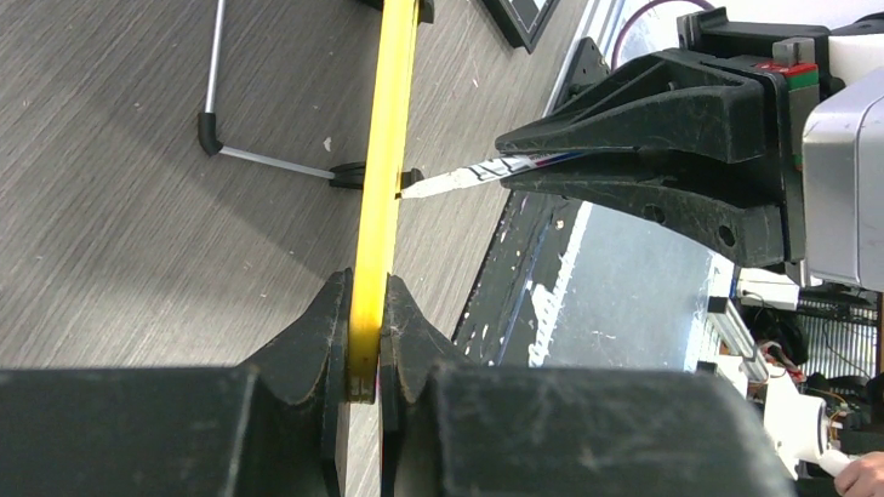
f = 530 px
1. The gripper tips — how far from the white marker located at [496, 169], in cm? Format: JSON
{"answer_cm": 12.5}
